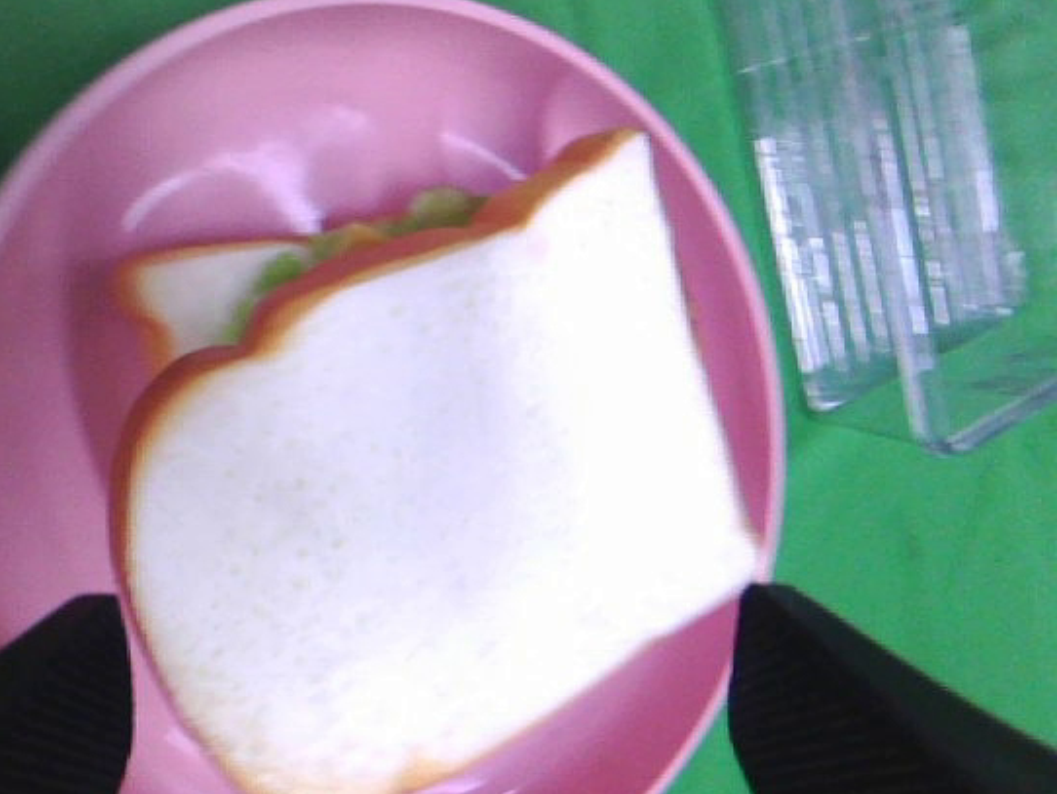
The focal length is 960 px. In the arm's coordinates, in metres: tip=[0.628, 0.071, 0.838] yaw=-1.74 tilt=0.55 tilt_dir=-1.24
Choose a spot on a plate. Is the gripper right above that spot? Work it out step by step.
Plate: at (297, 110)
Spot straight below the gripper: (277, 554)
Offset right in the picture: about 0.023 m
Offset up in the picture: about 0.085 m
Picture right, in the arm's axes = (cos(yaw), sin(yaw)) = (cos(-1.74), sin(-1.74)) = (-0.168, -0.986)
Picture up, in the arm's axes = (-sin(yaw), cos(yaw)) = (0.986, -0.168)
Move = offset right * picture right + offset up * picture up = 0.023 * (-0.168, -0.986) + 0.085 * (0.986, -0.168) = (0.080, -0.037) m
Goal = tip + move = (0.628, 0.071) + (0.080, -0.037) = (0.708, 0.034) m
Distance to move = sqrt(0.080^2 + (-0.037)^2) = 0.088 m
Lined up (within 0.02 m)? 0.088 >= 0.02, so no
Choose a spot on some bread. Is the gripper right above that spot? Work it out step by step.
Bread: at (414, 510)
Spot straight below the gripper: (277, 554)
Offset right in the picture: about 0.026 m
Offset up in the picture: about 0.006 m
Picture right, in the arm's axes = (cos(yaw), sin(yaw)) = (cos(-1.74), sin(-1.74)) = (-0.168, -0.986)
Picture up, in the arm's axes = (-sin(yaw), cos(yaw)) = (0.986, -0.168)
Move = offset right * picture right + offset up * picture up = 0.026 * (-0.168, -0.986) + 0.006 * (0.986, -0.168) = (0.002, -0.027) m
Goal = tip + move = (0.628, 0.071) + (0.002, -0.027) = (0.630, 0.044) m
Distance to move = sqrt(0.002^2 + (-0.027)^2) = 0.027 m
Lined up (within 0.02 m)? 0.027 >= 0.02, so no
